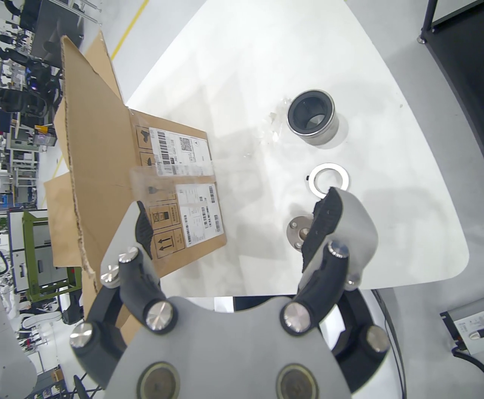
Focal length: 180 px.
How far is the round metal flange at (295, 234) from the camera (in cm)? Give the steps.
Actual size ≈ 5.0 cm
Edges: (291, 245), (303, 215)
Size in the image = √((303 - 291)² + (245 - 215)²) = 32 px
Distance = focal length × actual size / size in the image = 180 × 5.0 / 32 = 28.1 cm
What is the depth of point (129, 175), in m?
0.207
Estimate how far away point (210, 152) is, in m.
0.371
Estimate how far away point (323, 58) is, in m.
0.240
